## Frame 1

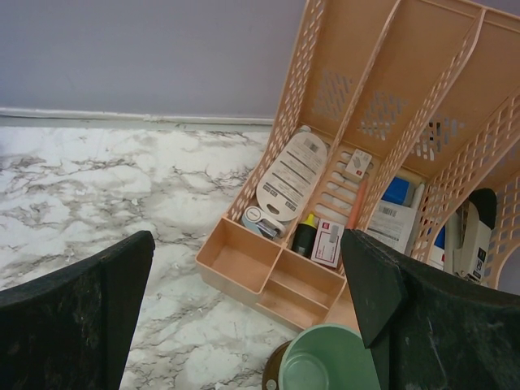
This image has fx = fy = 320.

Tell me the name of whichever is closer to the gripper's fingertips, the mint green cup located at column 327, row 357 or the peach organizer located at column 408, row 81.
the mint green cup
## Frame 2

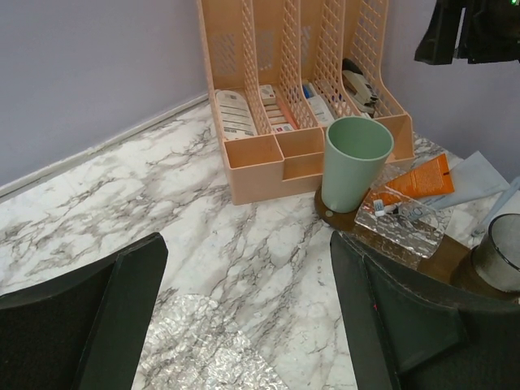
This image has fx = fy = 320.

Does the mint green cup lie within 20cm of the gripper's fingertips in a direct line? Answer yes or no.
no
